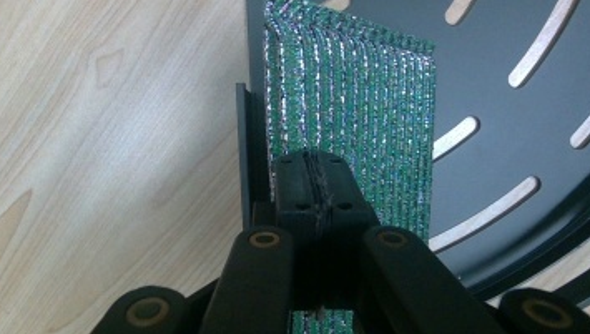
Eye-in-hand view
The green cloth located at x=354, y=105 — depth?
About 5.4 inches
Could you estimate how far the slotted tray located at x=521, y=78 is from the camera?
About 6.6 inches
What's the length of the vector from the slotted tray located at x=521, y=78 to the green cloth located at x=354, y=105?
About 3.4 inches
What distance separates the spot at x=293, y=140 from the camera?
About 4.9 inches
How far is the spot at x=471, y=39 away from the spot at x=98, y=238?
About 7.9 inches
